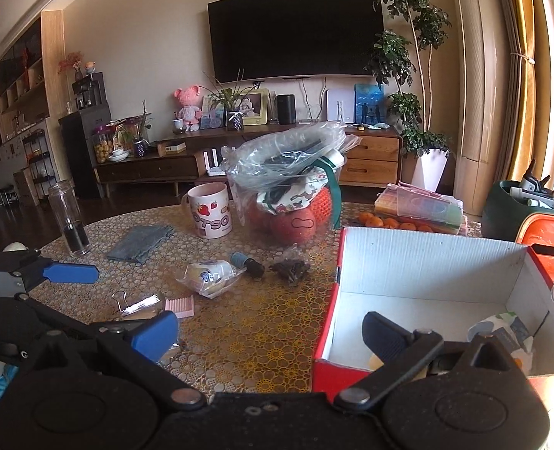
(1) So how far away from us is the table at 258,330 in this picture? Tell me briefly.
Solution: Depth: 35.2 cm.
(2) Out of the red box at 424,277 and pixel 228,98, which is closer in? Answer in a sentence.
Solution: The red box at 424,277 is the nearer one.
(3) What depth does the camera see pixel 44,268 at? Answer in a sentence.
Solution: It's about 18.6 cm away.
(4) Which one is more distant from the lens: pixel 354,372 or pixel 224,373? Answer in a sentence.
Solution: That would be pixel 224,373.
(5) From the camera, how far is pixel 140,24? Tell me briefly.
Solution: 182.8 cm.
(6) Is pixel 191,118 out past 500 cm from the camera? Yes or no?
Solution: no
